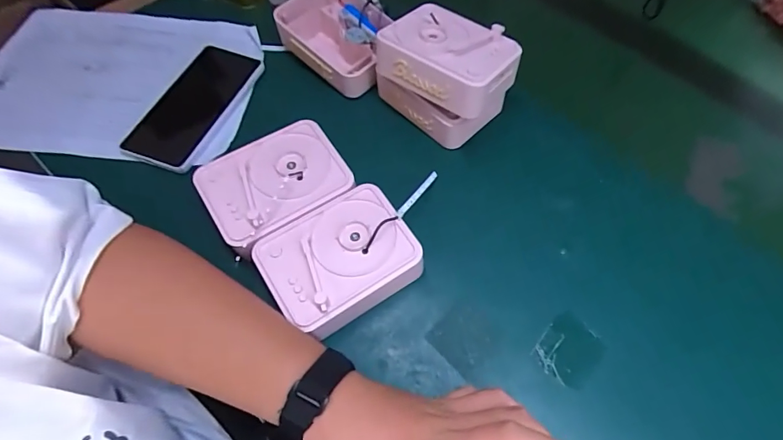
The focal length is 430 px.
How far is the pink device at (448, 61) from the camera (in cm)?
43.4
